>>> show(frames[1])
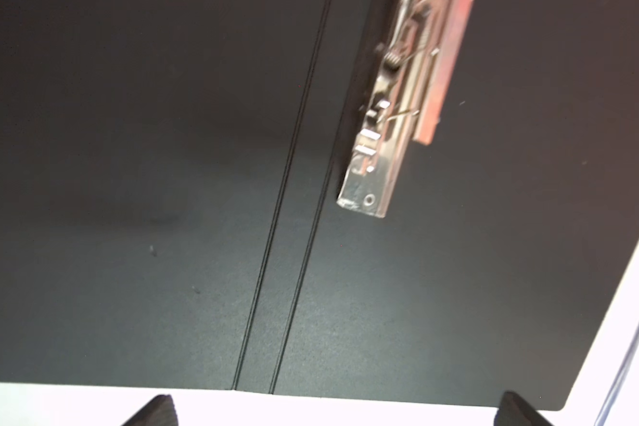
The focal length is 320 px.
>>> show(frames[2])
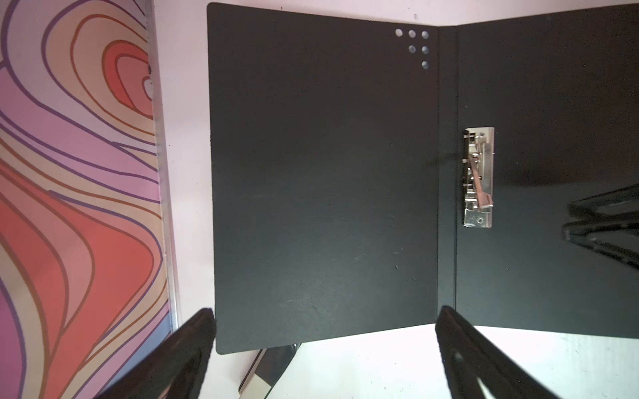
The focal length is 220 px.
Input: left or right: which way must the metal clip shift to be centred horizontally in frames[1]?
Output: left
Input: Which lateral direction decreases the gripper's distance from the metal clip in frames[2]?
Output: right
